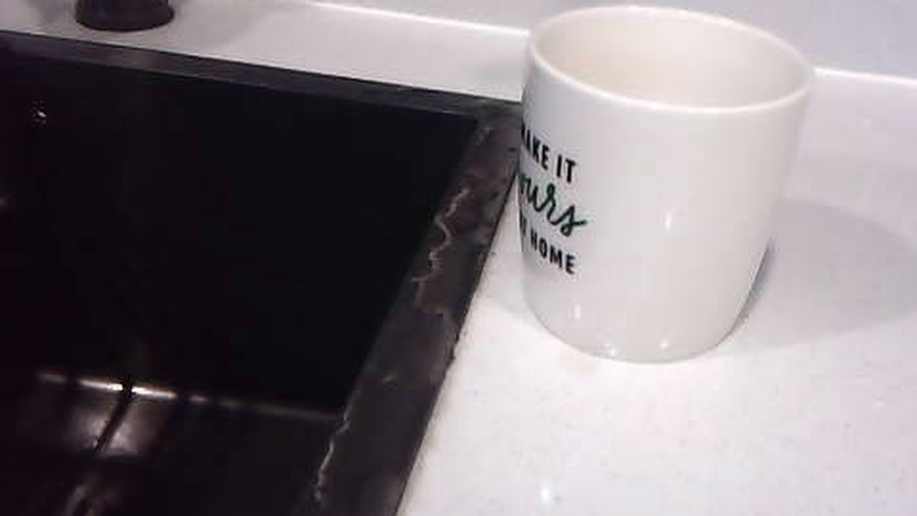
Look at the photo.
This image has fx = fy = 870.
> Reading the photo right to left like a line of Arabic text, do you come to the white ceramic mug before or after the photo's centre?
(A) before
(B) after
(A)
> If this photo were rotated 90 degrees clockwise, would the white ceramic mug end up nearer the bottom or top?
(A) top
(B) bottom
(B)
